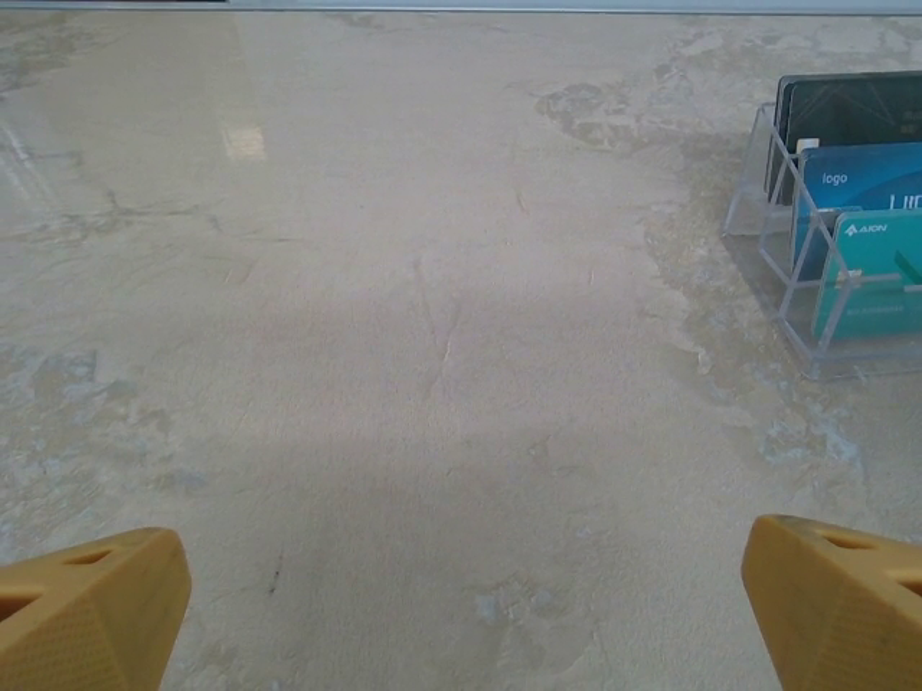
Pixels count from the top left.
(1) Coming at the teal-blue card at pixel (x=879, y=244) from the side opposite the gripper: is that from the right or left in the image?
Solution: right
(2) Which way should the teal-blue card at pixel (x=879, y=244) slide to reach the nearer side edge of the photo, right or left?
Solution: right
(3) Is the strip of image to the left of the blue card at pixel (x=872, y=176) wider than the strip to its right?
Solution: yes
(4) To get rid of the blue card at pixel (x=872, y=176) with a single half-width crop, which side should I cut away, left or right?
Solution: right
